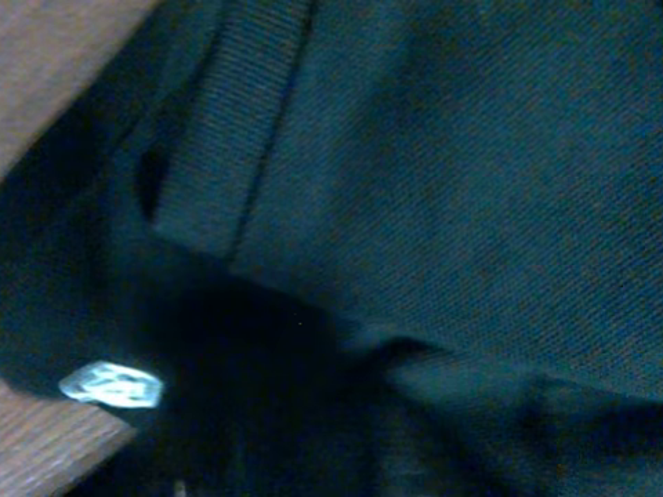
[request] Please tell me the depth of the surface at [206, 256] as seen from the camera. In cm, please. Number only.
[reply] 9.1
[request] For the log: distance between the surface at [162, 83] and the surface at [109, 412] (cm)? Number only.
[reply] 7.3
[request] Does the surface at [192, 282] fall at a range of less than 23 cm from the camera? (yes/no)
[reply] Yes.
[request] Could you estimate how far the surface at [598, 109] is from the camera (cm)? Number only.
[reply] 9.2
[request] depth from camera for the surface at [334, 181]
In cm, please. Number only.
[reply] 9.1
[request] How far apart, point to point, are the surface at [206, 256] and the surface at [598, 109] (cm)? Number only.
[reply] 8.3
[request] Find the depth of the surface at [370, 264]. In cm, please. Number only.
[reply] 9.2
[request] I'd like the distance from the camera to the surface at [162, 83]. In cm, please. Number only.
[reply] 8.9
